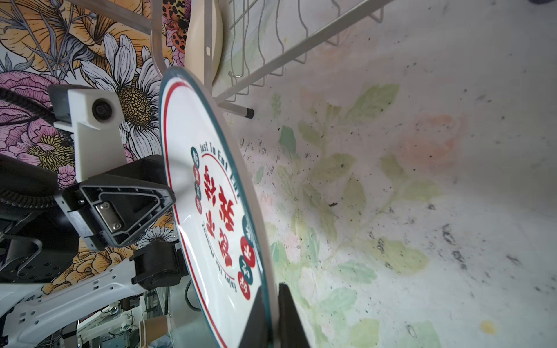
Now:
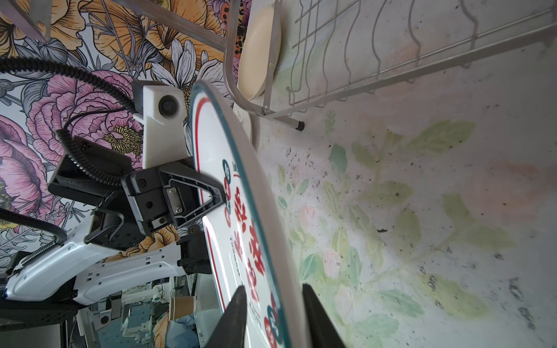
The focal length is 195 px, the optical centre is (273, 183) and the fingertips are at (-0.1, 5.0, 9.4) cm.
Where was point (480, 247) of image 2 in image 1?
[416, 202]
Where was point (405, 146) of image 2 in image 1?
[344, 116]
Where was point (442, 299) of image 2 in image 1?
[390, 259]
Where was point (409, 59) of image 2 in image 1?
[332, 20]
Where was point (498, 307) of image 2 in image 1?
[436, 255]
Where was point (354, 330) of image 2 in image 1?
[320, 310]
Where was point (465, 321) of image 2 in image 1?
[411, 276]
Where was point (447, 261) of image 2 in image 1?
[391, 221]
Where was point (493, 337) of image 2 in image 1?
[435, 285]
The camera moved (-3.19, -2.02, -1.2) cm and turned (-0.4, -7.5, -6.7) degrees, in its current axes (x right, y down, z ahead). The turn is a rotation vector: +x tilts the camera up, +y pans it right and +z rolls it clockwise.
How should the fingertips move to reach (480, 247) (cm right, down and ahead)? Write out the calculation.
In image 1: (416, 202)
Lens distortion: small
Corrected for the turn = (416, 202) rotated by (0.4, 7.5, 6.7) degrees = (456, 223)
Parallax in x = 456 - 480 = -24 px
Pixels from centre = 456 - 273 = 183 px
Depth = (focal length * move right - pixels from centre * move ahead) / parallax = (195 * (-3.19) - 183 * (-1.2)) / (-24) = (-622.05 - (-219.6)) / (-24) = -402.45 / (-24) = 16.8 cm
Right of the camera ≈ 18.0 cm
Down from the camera ≈ 5.1 cm
From the fingertips = (right, down, depth) - fingertips = (18.0, 5.1, 16.8) - (-0.1, 5.0, 9.4) = (18.1, 0.1, 7.4) cm
Between the fingers? no
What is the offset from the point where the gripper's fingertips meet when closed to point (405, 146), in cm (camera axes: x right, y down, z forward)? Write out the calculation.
In image 1: (344, 116)
Lens distortion: small, but non-square pixels can throw off triangulation
Depth by eye ≈ 21.2 cm
Right of the camera ≈ 14.5 cm
Down from the camera ≈ -3.9 cm
From the fingertips = (right, down, depth) - fingertips = (14.5, -3.9, 21.2) - (-0.1, 5.0, 9.4) = (14.6, -8.9, 11.8) cm
Between the fingers? no
